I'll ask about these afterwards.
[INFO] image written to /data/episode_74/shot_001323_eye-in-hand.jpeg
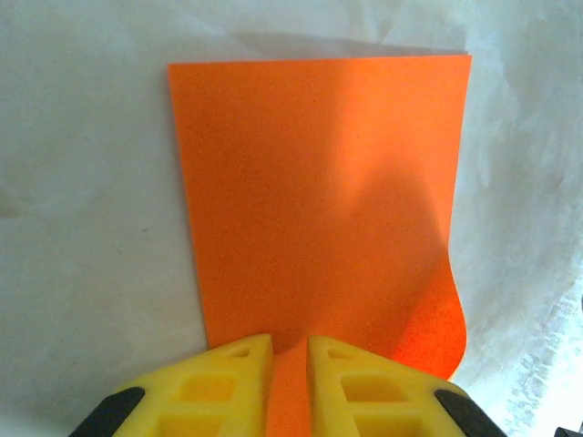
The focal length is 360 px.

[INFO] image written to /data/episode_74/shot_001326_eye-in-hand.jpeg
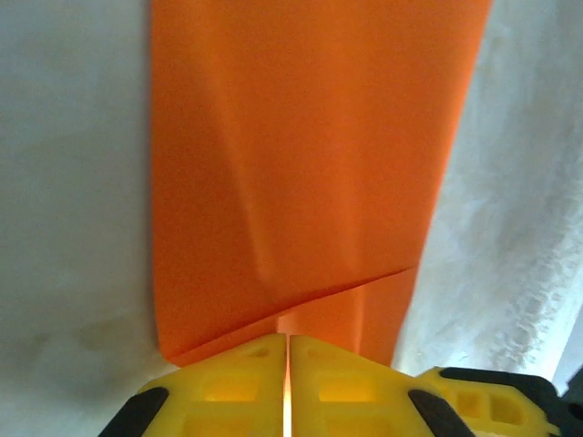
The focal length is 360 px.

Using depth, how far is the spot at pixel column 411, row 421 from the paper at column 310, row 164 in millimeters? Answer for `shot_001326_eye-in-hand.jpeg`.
Straight line: 55 mm.
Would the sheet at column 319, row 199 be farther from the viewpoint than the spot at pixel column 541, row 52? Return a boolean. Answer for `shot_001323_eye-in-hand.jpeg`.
false
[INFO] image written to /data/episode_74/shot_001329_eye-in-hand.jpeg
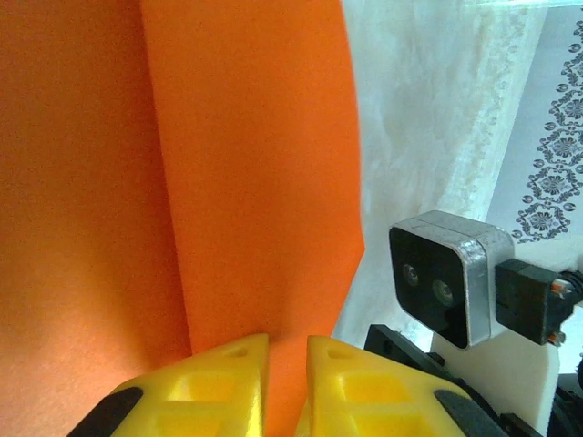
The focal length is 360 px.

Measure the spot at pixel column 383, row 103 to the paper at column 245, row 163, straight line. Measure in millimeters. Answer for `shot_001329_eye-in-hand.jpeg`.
~95 mm
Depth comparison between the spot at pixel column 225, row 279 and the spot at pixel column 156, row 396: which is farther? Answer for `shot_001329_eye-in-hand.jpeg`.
That would be the spot at pixel column 225, row 279.
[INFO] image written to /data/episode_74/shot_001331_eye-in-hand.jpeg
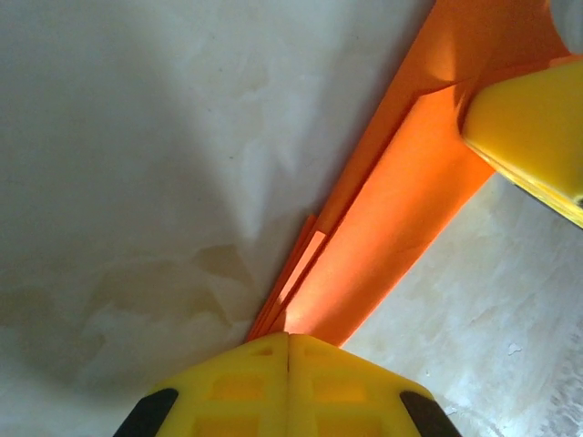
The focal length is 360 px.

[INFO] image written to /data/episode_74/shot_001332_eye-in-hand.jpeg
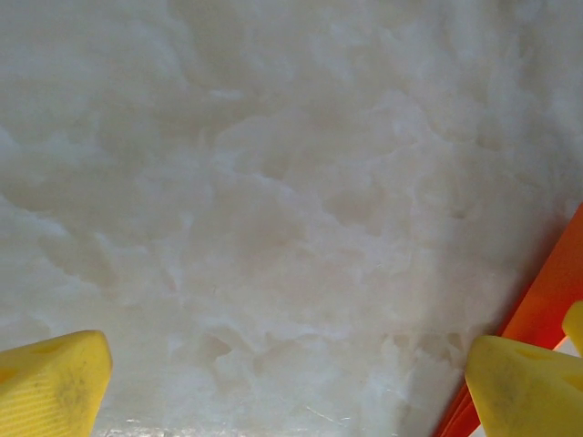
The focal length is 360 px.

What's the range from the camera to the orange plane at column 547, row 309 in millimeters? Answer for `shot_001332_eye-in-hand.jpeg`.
The orange plane at column 547, row 309 sits about 202 mm away.
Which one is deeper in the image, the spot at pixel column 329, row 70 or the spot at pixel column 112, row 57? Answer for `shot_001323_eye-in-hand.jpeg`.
The spot at pixel column 329, row 70 lies farther out.
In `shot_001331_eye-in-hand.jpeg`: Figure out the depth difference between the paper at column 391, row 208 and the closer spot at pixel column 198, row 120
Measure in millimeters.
by 33 mm
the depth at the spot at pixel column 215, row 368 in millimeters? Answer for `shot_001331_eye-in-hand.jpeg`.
71 mm, roughly.
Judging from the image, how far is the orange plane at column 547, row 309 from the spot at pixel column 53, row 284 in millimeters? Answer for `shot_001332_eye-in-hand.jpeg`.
Around 247 mm.
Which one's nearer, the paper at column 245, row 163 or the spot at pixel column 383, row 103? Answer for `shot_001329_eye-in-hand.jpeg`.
The paper at column 245, row 163 is nearer the lens.
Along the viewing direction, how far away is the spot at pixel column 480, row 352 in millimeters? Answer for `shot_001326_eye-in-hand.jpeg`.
Close to 235 mm.
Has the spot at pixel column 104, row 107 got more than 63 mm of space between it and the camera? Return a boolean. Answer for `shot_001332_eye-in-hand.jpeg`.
true
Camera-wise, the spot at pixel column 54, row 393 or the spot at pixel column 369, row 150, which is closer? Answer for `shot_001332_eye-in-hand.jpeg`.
It looks like the spot at pixel column 54, row 393 is nearer.
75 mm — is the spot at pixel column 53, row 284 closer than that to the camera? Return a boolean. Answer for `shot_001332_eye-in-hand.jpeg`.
false
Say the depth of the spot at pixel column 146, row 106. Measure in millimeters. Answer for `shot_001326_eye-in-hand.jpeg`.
Maybe 60 mm.
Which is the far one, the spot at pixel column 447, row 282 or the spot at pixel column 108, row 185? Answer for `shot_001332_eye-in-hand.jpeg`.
The spot at pixel column 447, row 282 is the farther one.
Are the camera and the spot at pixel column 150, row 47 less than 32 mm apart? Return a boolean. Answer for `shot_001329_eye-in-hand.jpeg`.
false
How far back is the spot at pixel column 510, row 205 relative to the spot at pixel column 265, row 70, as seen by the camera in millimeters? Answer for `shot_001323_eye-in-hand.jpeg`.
By about 89 mm.
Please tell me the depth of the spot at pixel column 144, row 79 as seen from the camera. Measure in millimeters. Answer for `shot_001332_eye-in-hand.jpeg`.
That's 142 mm.
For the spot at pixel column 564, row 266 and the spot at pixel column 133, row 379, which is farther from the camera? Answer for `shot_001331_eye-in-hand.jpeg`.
It's the spot at pixel column 564, row 266.
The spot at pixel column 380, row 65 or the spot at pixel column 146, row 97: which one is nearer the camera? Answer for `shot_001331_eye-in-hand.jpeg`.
Should be the spot at pixel column 146, row 97.
